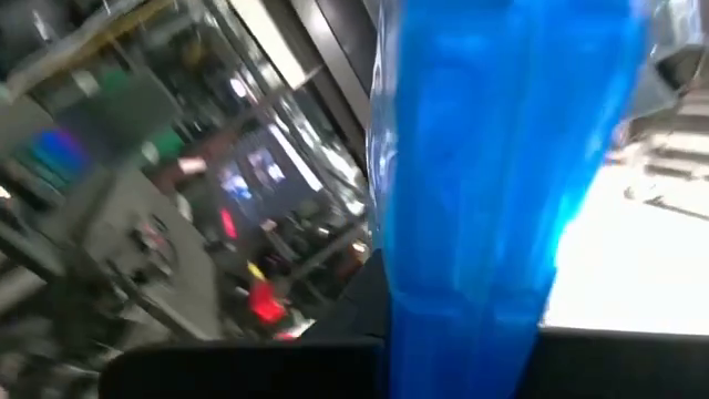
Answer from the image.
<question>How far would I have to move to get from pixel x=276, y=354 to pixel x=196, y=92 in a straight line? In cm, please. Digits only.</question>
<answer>350.1</answer>
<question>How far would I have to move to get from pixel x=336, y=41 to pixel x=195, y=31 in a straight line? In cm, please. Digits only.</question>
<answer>155.6</answer>
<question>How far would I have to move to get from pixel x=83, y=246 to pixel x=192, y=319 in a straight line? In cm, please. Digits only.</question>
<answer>34.0</answer>
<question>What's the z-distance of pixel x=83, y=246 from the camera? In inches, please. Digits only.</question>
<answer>34.0</answer>
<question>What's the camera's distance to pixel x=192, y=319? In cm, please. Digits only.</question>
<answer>102.6</answer>
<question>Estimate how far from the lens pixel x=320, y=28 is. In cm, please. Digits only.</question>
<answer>399.9</answer>
